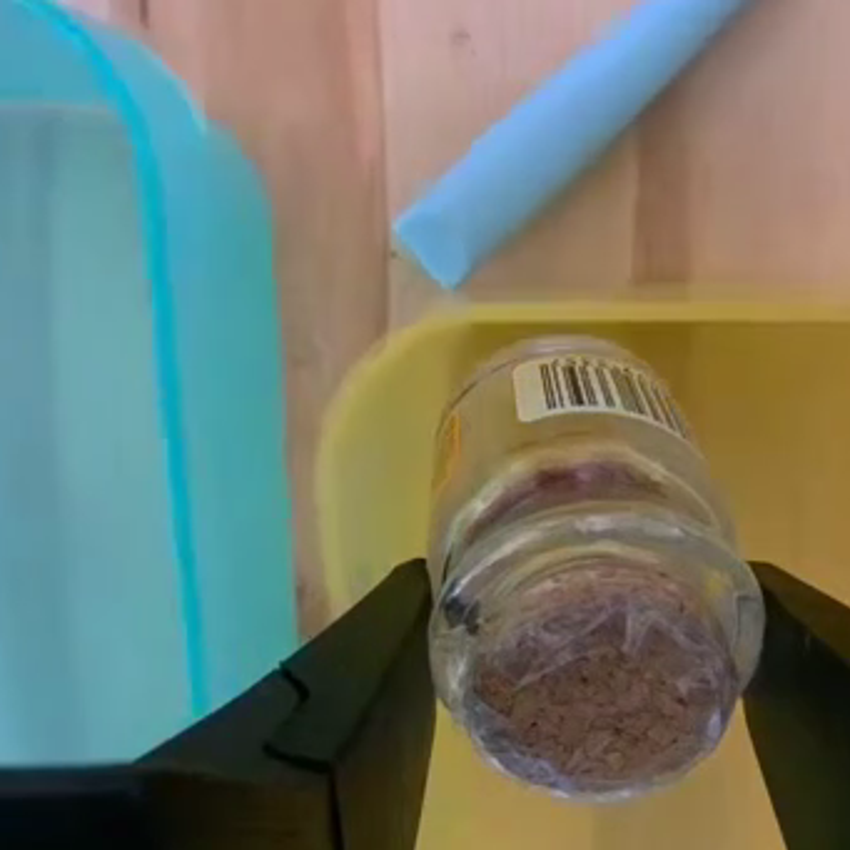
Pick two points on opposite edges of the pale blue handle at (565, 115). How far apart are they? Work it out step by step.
True span ≈ 1.5 cm
Edges: (537, 85), (599, 153)
Span in the image = √((599 - 537)² + (153 - 85)²) = 92 px
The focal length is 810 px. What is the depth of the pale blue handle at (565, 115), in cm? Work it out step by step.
Distance from the camera = focal length · true span / span in the image = 810 · 1.5 / 92 = 13.2 cm
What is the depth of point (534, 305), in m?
0.149
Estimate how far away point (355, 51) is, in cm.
13.4
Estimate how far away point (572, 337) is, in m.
0.133
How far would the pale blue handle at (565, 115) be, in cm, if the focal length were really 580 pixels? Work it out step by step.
Distance from the camera = focal length · true span / span in the image = 580 · 1.5 / 92 = 9.5 cm
